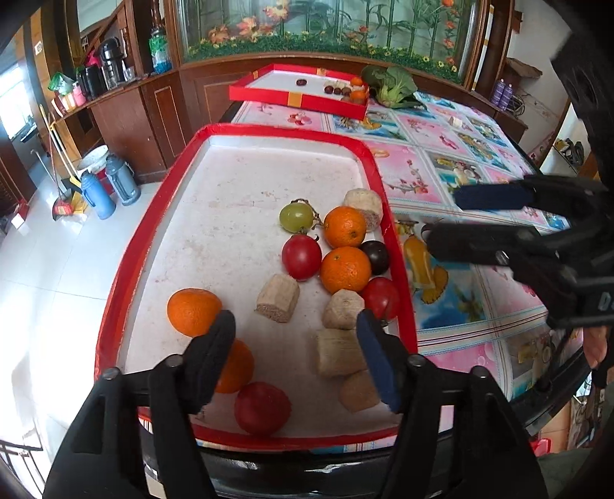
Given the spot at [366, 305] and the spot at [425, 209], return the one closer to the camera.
The spot at [366, 305] sits closer.
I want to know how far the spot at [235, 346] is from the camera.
Close to 4.6 inches.
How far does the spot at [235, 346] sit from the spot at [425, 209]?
Straight line: 9.4 inches.
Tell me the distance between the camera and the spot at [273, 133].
10.3 inches from the camera.
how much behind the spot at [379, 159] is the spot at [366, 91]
I'd say 4.9 inches.
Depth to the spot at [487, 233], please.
Close to 2.7 inches.
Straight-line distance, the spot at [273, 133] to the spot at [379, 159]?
I'd say 5.7 inches.
